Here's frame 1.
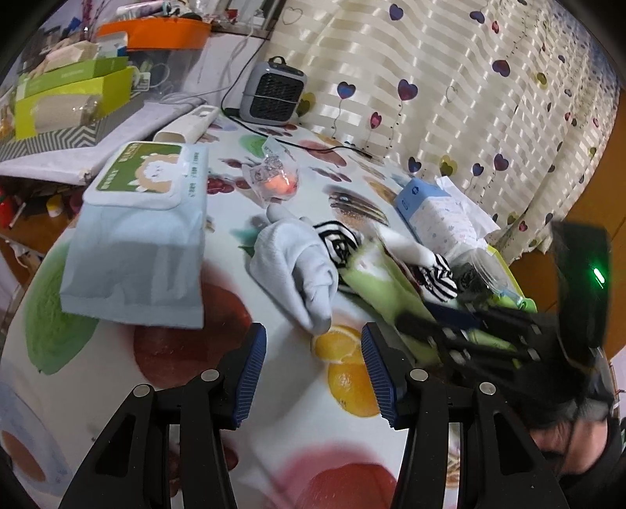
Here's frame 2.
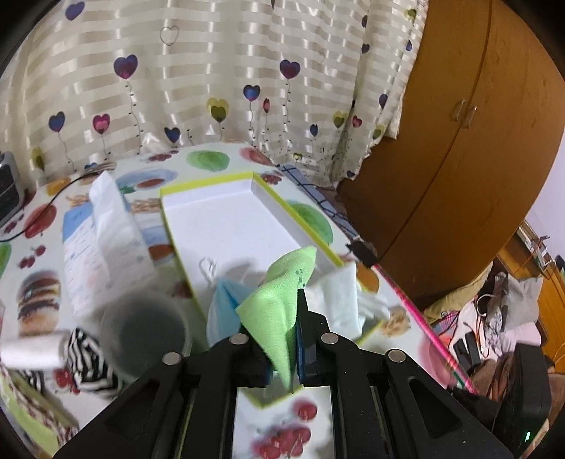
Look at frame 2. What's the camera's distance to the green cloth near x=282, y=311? roughly 92 millimeters
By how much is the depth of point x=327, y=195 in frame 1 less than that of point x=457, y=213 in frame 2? 321 millimeters
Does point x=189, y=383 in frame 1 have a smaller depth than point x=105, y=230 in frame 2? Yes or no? yes
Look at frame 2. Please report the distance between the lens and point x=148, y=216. roughly 264 millimeters
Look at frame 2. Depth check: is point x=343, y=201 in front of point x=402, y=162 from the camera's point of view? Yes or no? no
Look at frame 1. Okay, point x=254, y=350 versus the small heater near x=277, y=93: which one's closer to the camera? point x=254, y=350
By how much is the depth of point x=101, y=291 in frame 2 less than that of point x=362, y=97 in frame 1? 377 millimeters
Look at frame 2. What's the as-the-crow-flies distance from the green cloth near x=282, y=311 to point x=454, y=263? roughly 929 millimeters
